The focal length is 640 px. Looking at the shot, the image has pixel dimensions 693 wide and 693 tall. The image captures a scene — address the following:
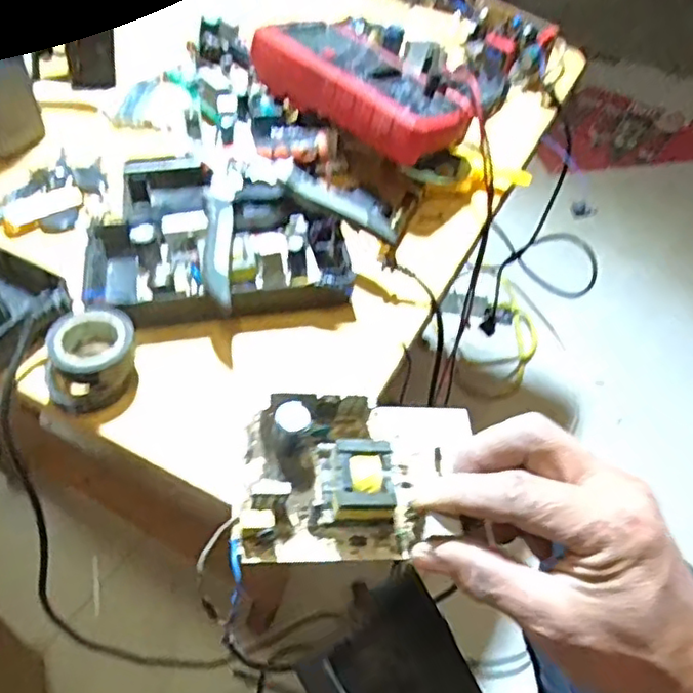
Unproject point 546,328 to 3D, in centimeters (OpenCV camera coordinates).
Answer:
(36.8, -3.3, 117.6)

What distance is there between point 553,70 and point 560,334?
0.562 m

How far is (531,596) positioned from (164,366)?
10.26 inches

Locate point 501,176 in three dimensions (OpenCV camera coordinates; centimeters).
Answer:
(13.6, -14.9, 56.1)

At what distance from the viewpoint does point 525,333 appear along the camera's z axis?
1168 millimetres

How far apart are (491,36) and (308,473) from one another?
556 mm

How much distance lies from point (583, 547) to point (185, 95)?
0.522 metres

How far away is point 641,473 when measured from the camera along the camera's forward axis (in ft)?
3.500

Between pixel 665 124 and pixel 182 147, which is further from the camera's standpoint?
pixel 665 124

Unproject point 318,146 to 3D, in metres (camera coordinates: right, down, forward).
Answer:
(-0.022, -0.154, 0.492)

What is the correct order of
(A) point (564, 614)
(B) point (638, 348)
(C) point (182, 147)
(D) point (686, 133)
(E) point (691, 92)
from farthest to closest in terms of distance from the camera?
(E) point (691, 92)
(D) point (686, 133)
(B) point (638, 348)
(C) point (182, 147)
(A) point (564, 614)

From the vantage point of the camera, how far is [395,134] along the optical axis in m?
0.481

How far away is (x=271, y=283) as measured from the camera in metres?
0.444

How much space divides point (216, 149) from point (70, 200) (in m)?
0.130

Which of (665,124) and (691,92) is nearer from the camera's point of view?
(665,124)

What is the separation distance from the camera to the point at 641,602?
0.249 m

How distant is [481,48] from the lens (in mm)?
682

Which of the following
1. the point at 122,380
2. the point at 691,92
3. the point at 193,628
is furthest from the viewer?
the point at 691,92

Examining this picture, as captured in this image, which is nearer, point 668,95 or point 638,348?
point 638,348

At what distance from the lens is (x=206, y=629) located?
83.2cm

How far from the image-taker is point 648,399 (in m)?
1.066

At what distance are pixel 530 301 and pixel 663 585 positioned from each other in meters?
0.992

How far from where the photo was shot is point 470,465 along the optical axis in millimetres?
291
